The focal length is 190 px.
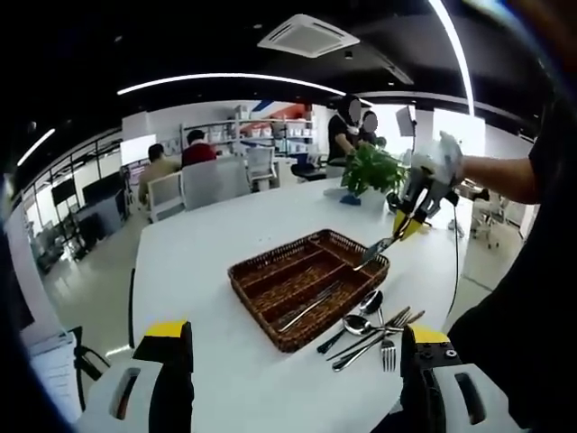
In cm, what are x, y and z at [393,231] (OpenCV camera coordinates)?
(17.4, -0.2, 32.0)

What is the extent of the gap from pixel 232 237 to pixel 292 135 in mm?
5758

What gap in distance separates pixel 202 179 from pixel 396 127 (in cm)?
580.8

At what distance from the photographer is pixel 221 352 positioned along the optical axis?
28.2 centimetres

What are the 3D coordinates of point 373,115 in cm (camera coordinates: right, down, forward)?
(89.1, -139.4, 182.1)

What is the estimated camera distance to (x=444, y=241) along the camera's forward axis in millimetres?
632

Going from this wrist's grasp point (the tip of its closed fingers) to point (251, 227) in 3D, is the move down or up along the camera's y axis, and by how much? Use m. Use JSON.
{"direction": "up", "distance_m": 0.069}

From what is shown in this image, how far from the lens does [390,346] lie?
0.909 feet

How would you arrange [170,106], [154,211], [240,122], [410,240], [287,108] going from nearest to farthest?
[410,240] < [154,211] < [170,106] < [240,122] < [287,108]

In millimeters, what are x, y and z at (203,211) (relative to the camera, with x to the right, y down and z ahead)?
(-518, -113, 937)

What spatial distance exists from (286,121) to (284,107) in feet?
2.078

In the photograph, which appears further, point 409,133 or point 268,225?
point 409,133

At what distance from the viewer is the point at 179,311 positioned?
354 millimetres

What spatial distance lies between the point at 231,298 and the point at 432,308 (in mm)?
494

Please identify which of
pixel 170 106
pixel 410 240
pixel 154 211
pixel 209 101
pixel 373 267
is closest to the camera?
pixel 373 267

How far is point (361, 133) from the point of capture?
1.784 m

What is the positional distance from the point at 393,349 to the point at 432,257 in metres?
0.417

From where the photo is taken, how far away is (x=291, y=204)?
3.268 ft

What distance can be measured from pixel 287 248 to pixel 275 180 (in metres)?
3.055

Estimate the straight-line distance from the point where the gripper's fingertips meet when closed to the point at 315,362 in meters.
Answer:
0.235

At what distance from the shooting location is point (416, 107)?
13.313ft

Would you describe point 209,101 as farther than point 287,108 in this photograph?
No

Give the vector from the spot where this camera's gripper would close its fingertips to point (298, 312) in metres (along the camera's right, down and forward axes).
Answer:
(0.003, 0.119, 0.254)

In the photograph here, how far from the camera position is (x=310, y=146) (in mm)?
5361

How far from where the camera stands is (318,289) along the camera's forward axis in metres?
0.419

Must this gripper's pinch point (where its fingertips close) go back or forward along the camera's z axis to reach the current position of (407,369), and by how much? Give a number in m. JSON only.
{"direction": "back", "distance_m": 0.058}

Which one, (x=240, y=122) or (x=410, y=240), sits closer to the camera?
(x=410, y=240)
